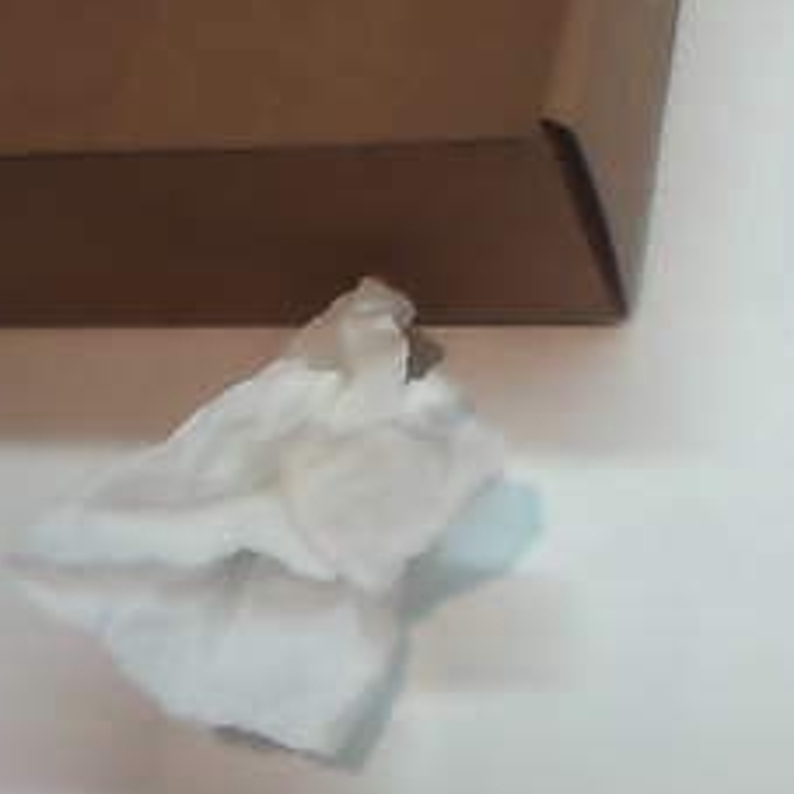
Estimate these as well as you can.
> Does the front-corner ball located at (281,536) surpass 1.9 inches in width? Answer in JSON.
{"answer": true}
